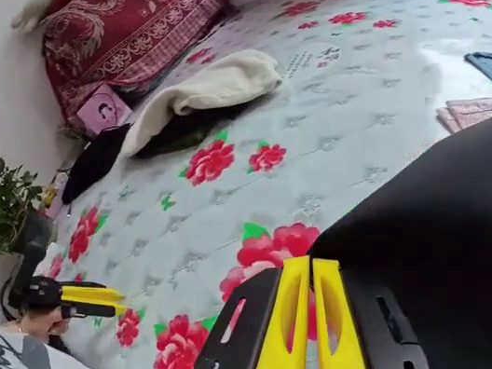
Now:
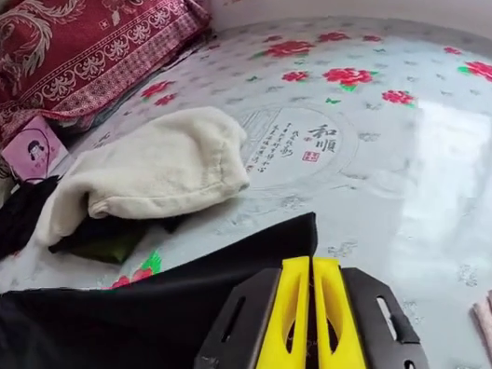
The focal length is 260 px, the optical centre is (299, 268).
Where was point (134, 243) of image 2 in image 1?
[208, 130]
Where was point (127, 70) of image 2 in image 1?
[170, 44]
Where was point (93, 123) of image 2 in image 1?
[150, 87]
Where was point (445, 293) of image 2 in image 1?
[414, 110]
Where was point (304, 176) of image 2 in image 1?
[318, 74]
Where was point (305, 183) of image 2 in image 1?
[319, 77]
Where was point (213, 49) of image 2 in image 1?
[238, 20]
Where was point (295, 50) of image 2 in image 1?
[305, 8]
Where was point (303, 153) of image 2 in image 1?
[317, 64]
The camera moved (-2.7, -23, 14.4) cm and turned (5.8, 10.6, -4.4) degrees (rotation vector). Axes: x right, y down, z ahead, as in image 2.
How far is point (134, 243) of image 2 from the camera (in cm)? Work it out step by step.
In image 1: (208, 130)
Lens distortion: too large to triangulate
Depth by eye ≈ 34.4 cm
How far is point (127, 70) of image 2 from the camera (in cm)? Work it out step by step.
In image 1: (170, 44)
Lens distortion: too large to triangulate
Depth by eye ≈ 63.3 cm
